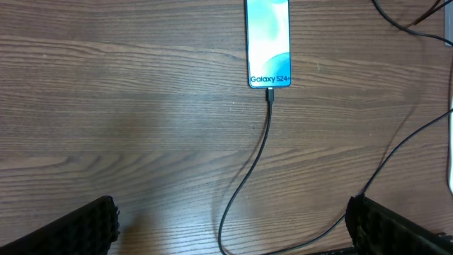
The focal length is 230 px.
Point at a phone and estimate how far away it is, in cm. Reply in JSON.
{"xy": [266, 11], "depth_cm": 37.2}
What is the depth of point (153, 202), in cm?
36.1
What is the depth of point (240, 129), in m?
0.385
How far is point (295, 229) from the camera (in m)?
0.427
